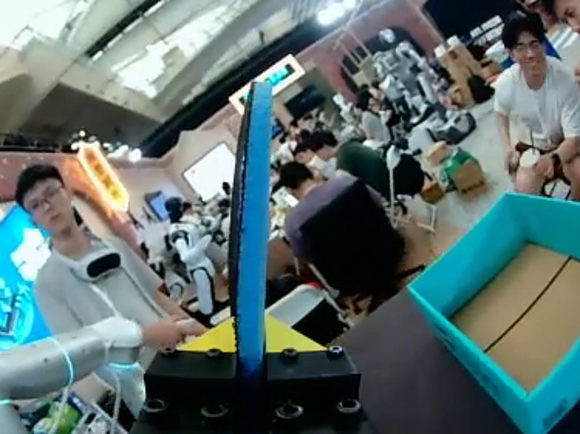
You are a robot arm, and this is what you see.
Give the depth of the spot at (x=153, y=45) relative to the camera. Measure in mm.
The spot at (x=153, y=45) appears at a camera distance of 5394 millimeters.
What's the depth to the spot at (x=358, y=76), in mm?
From the viewpoint of this photo, the spot at (x=358, y=76) is 6145 millimeters away.
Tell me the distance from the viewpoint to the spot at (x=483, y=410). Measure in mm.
The camera sees the spot at (x=483, y=410) at a depth of 371 millimeters.
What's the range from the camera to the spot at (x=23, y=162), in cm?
The depth of the spot at (x=23, y=162) is 323.9 centimeters.
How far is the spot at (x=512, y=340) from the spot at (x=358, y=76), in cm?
The direct distance between the spot at (x=512, y=340) and the spot at (x=358, y=76) works out to 656.4 centimeters.
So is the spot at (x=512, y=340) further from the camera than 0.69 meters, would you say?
No
